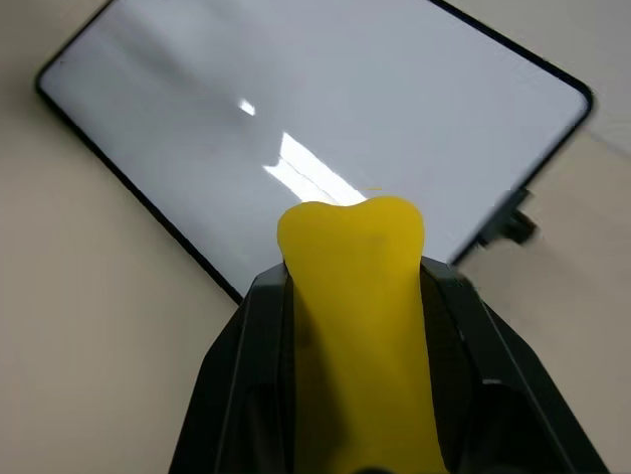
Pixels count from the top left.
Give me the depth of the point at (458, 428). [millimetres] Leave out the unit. 66
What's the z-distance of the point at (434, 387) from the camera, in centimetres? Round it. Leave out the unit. 8
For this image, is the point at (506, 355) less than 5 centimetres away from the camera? no
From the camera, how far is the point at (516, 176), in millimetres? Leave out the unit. 148
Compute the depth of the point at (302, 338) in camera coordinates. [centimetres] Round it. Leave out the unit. 9
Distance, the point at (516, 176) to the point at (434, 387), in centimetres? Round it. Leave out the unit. 10
